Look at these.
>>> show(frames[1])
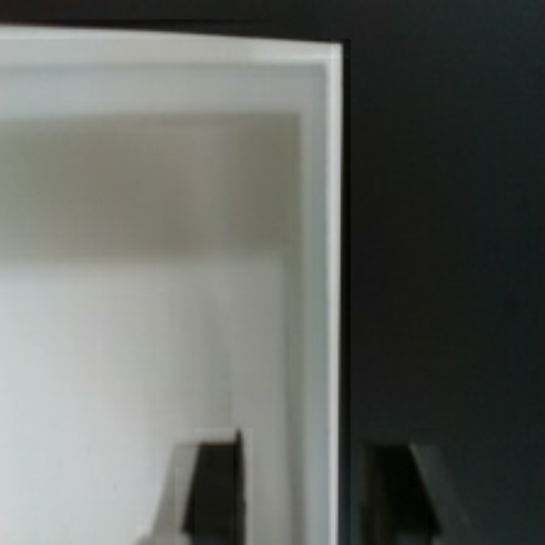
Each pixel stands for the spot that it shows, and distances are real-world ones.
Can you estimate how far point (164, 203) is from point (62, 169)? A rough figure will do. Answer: The estimated distance from point (164, 203) to point (62, 169) is 44mm.
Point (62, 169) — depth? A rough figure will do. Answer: From the viewpoint of this photo, point (62, 169) is 167mm away.
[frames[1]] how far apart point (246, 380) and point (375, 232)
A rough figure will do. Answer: The 3D distance between point (246, 380) and point (375, 232) comes to 78mm.
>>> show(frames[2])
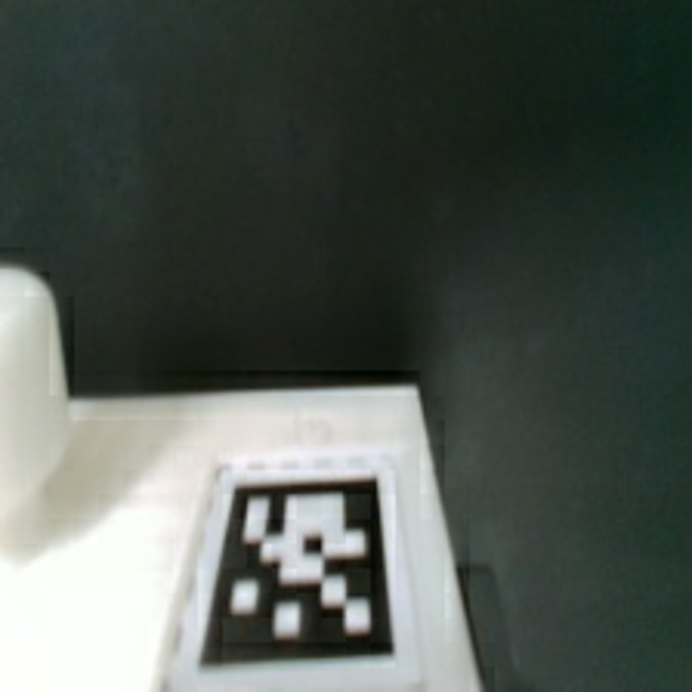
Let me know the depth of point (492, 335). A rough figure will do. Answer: Along the camera's viewing axis, point (492, 335) is 97mm out.
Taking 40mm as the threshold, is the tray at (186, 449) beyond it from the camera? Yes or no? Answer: yes
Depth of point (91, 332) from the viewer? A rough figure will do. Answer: The image puts point (91, 332) at a depth of 90mm.
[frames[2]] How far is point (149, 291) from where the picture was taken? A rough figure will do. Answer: The distance between the camera and point (149, 291) comes out to 89mm.
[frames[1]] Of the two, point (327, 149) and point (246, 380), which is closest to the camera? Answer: Depth-wise, of point (327, 149) and point (246, 380), the nearer is point (246, 380).
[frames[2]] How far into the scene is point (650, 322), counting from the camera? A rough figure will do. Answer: The camera is separated from point (650, 322) by 100mm.
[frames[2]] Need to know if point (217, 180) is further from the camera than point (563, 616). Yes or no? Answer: no
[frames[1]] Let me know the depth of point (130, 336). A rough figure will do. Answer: The distance between the camera and point (130, 336) comes out to 174mm.
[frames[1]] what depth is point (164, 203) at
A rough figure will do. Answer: In camera coordinates, point (164, 203) has a depth of 172mm.
